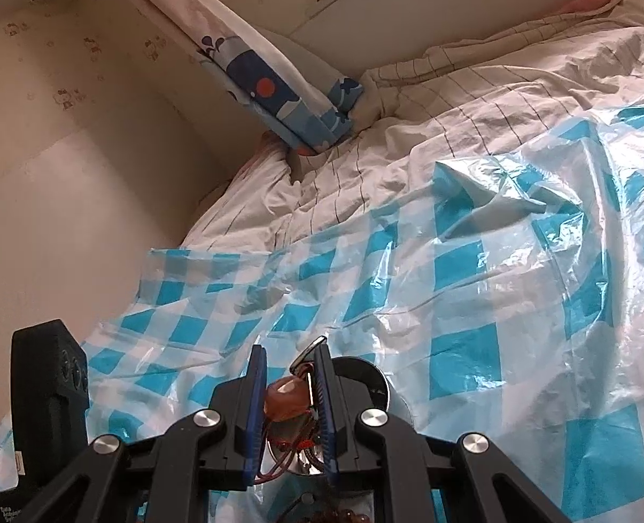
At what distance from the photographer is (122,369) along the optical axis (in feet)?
1.398

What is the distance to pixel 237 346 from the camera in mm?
448

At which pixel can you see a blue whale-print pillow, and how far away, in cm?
(284, 94), 79.9 cm

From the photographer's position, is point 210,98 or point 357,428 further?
point 210,98

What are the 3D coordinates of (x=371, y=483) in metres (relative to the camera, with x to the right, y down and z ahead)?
(0.013, 0.052, 0.065)

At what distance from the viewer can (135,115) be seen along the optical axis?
98.2cm

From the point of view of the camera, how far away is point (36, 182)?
64.9 cm

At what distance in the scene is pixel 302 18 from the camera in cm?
81.7

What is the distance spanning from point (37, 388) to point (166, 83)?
4.384 feet

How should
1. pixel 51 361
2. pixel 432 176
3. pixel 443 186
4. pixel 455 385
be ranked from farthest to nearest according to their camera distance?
pixel 432 176, pixel 443 186, pixel 455 385, pixel 51 361

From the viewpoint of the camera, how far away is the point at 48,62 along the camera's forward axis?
0.715 metres

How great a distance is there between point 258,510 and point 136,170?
1052mm

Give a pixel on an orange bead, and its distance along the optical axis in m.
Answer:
(286, 399), 0.117 m

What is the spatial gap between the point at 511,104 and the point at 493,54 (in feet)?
1.189

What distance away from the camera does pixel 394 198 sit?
20.44 inches

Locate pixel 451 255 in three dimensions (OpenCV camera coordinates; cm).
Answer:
(13.4, -0.7, 32.1)

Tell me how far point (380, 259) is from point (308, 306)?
4.39 inches

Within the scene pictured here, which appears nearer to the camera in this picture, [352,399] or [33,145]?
[352,399]

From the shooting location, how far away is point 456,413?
0.191 m
